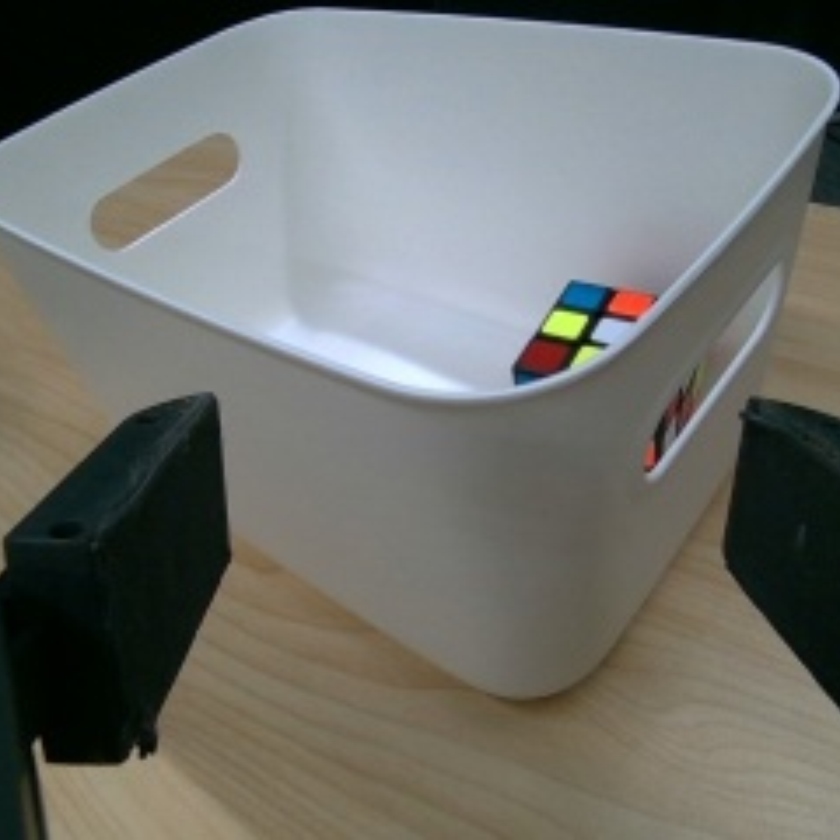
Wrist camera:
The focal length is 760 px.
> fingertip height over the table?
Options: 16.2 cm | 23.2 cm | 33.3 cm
16.2 cm
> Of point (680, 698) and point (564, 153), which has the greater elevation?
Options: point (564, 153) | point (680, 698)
point (564, 153)
